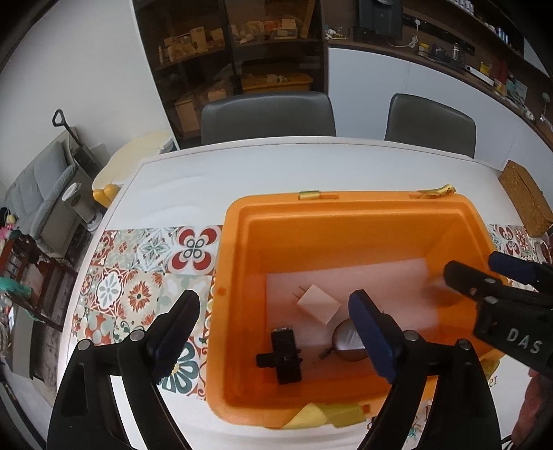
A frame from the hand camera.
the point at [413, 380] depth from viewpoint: 47 mm
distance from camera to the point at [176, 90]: 889 mm
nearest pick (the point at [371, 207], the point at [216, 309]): the point at [216, 309]
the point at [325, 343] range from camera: 237 mm
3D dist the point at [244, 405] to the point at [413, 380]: 107 mm
